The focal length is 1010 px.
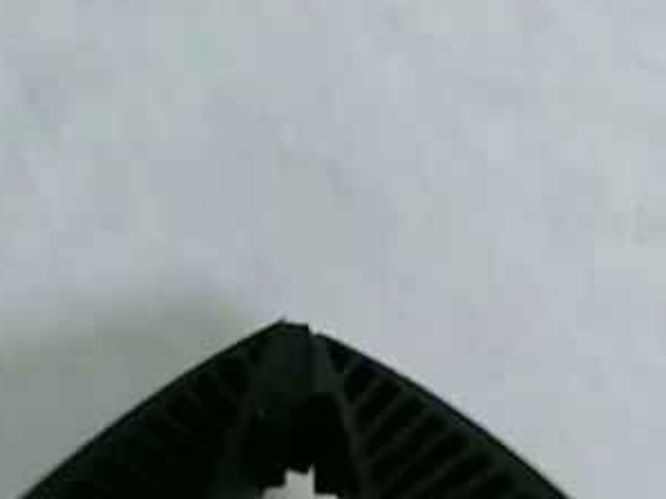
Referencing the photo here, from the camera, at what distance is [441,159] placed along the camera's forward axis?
0.144 m

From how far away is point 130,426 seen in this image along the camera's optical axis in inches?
4.39

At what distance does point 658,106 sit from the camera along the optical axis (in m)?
0.143

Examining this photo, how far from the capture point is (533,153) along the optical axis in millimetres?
143

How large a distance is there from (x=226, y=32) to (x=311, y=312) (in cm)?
4.3

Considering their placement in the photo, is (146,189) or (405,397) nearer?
(405,397)

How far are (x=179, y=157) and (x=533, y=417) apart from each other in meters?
0.062

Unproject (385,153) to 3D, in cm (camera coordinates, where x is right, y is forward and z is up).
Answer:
(0.8, 14.5, 1.4)

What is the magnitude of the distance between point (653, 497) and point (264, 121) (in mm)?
76

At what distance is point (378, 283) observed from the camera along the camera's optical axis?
143mm

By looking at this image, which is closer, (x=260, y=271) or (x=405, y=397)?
(x=405, y=397)

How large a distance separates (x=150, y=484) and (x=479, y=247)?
61 millimetres

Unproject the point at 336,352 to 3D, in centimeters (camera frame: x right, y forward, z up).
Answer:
(0.0, 12.7, -1.3)

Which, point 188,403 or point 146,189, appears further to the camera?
point 146,189

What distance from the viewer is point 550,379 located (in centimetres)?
14.0

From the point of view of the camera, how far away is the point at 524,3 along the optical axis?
14.6 cm

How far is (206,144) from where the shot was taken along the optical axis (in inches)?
5.77

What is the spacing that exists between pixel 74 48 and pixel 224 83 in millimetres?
23

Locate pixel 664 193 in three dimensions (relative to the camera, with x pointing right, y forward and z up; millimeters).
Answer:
(47, 142, 8)

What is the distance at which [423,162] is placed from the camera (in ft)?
0.473

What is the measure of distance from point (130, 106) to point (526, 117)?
58mm
